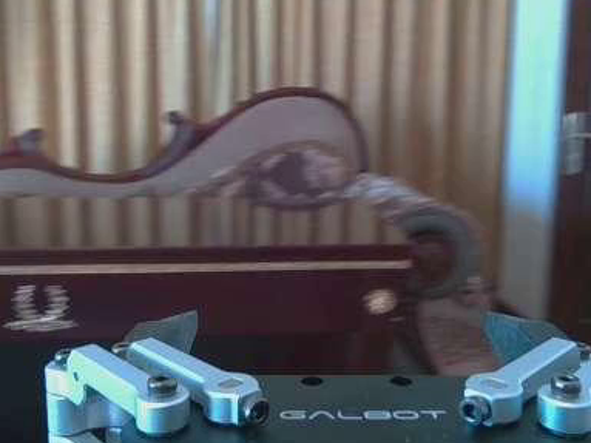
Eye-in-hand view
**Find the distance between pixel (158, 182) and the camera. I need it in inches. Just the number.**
97.7

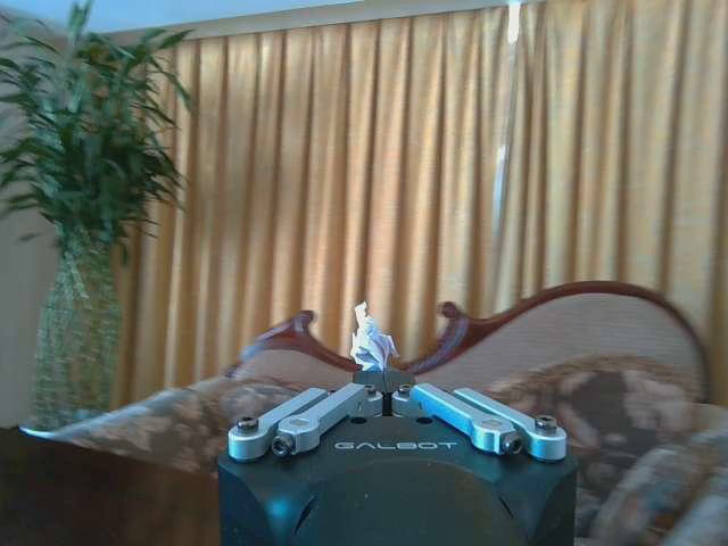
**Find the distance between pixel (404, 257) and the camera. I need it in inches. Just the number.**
86.2

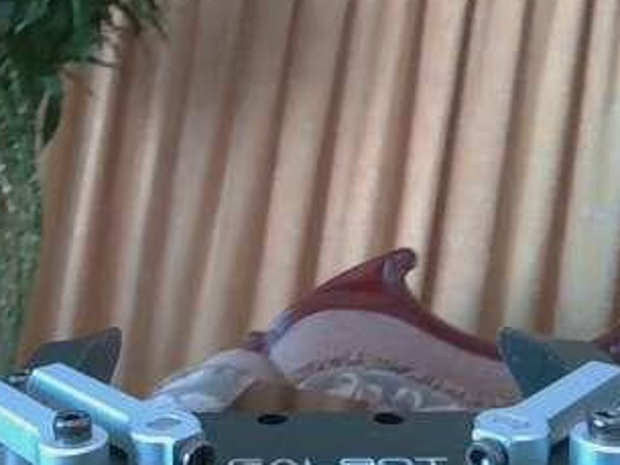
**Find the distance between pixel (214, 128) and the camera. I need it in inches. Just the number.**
98.8

